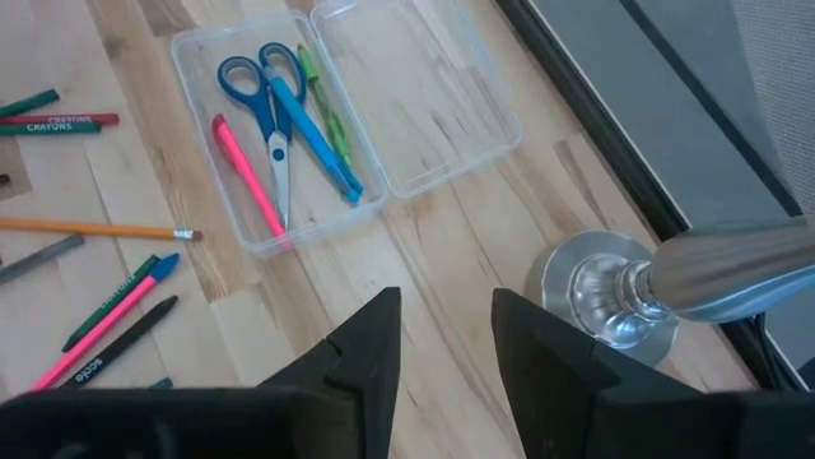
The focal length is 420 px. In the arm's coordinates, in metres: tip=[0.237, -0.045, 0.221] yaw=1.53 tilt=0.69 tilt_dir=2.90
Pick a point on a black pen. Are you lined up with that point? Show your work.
Black pen: pixel (103, 358)
Spot straight below the gripper: (373, 347)
Offset right in the picture ≈ -0.195 m
Offset up in the picture ≈ -0.011 m
Picture right, in the arm's axes = (cos(yaw), sin(yaw)) = (cos(1.53), sin(1.53)) = (0.041, 0.999)
Picture up, in the arm's axes = (-sin(yaw), cos(yaw)) = (-0.999, 0.041)
Move = offset right × picture right + offset up × picture up = -0.195 × (0.041, 0.999) + (-0.011) × (-0.999, 0.041) = (0.003, -0.195) m
Target = tip + move = (0.237, -0.045) + (0.003, -0.195) = (0.240, -0.240) m
Distance to move = √(0.003² + (-0.195)²) = 0.195 m
Lined up (within 0.02 m)? 0.195 ≥ 0.02, so no
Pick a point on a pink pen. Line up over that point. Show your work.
Pink pen: pixel (222, 131)
Spot straight below the gripper: (373, 347)
Offset right in the picture ≈ -0.137 m
Offset up in the picture ≈ 0.180 m
Picture right, in the arm's axes = (cos(yaw), sin(yaw)) = (cos(1.53), sin(1.53)) = (0.041, 0.999)
Picture up, in the arm's axes = (-sin(yaw), cos(yaw)) = (-0.999, 0.041)
Move = offset right × picture right + offset up × picture up = -0.137 × (0.041, 0.999) + 0.180 × (-0.999, 0.041) = (-0.185, -0.129) m
Target = tip + move = (0.237, -0.045) + (-0.185, -0.129) = (0.052, -0.174) m
Distance to move = √((-0.185)² + (-0.129)²) = 0.226 m
Already lined up (within 0.02 m)? 0.226 ≥ 0.02, so no
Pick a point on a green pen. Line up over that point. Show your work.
Green pen: pixel (338, 139)
Spot straight below the gripper: (373, 347)
Offset right in the picture ≈ -0.038 m
Offset up in the picture ≈ 0.184 m
Picture right, in the arm's axes = (cos(yaw), sin(yaw)) = (cos(1.53), sin(1.53)) = (0.041, 0.999)
Picture up, in the arm's axes = (-sin(yaw), cos(yaw)) = (-0.999, 0.041)
Move = offset right × picture right + offset up × picture up = -0.038 × (0.041, 0.999) + 0.184 × (-0.999, 0.041) = (-0.185, -0.030) m
Target = tip + move = (0.237, -0.045) + (-0.185, -0.030) = (0.052, -0.075) m
Distance to move = √((-0.185)² + (-0.030)²) = 0.187 m
Already lined up (within 0.02 m)? 0.187 ≥ 0.02, so no
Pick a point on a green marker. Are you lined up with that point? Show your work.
Green marker: pixel (143, 272)
Spot straight below the gripper: (373, 347)
Offset right in the picture ≈ -0.180 m
Offset up in the picture ≈ 0.054 m
Picture right, in the arm's axes = (cos(yaw), sin(yaw)) = (cos(1.53), sin(1.53)) = (0.041, 0.999)
Picture up, in the arm's axes = (-sin(yaw), cos(yaw)) = (-0.999, 0.041)
Move = offset right × picture right + offset up × picture up = -0.180 × (0.041, 0.999) + 0.054 × (-0.999, 0.041) = (-0.061, -0.178) m
Target = tip + move = (0.237, -0.045) + (-0.061, -0.178) = (0.176, -0.223) m
Distance to move = √((-0.061)² + (-0.178)²) = 0.188 m
Lined up (within 0.02 m)? 0.188 ≥ 0.02, so no
